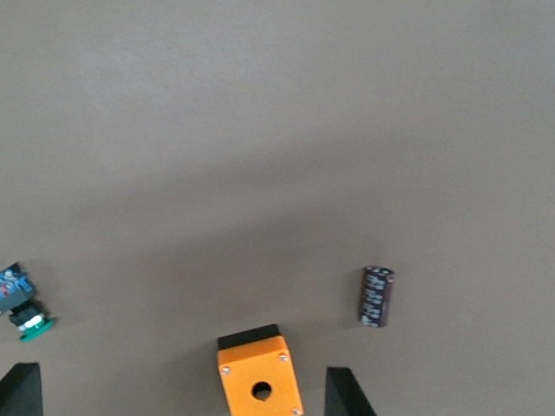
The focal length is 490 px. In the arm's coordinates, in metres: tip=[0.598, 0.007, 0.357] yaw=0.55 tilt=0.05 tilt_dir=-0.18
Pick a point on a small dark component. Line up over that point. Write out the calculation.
Small dark component: at (376, 281)
Spot straight below the gripper: (195, 209)
Error right in the picture ~ 0.194 m
Error up in the picture ~ -0.079 m
Picture right, in the arm's axes = (cos(yaw), sin(yaw)) = (cos(0.55), sin(0.55)) = (0.853, 0.523)
Picture up, in the arm's axes = (-sin(yaw), cos(yaw)) = (-0.523, 0.853)
Move = error right * picture right + error up * picture up = 0.194 * (0.853, 0.523) + (-0.079) * (-0.523, 0.853) = (0.207, 0.034) m
Goal = tip + move = (0.598, 0.007) + (0.207, 0.034) = (0.805, 0.041) m
Distance to move = sqrt(0.207**2 + 0.034**2) = 0.210 m
Lined up before moving (within 0.02 m)? 0.210 >= 0.02, so no
